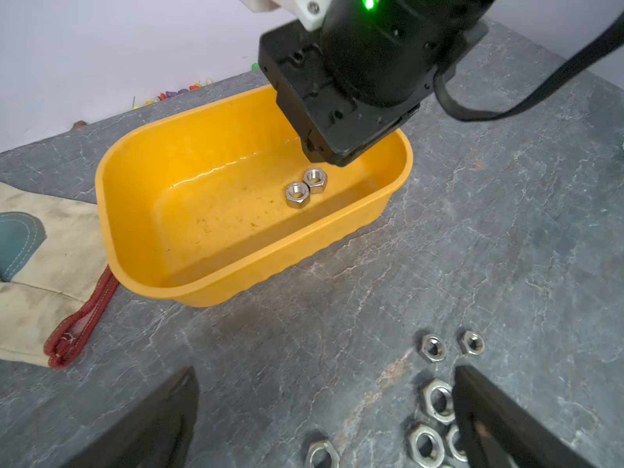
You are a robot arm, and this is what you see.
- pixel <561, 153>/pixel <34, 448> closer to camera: pixel <34, 448>
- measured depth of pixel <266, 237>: 258 mm
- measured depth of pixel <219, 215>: 271 mm
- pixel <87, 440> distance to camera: 188 mm
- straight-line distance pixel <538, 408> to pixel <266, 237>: 251 mm
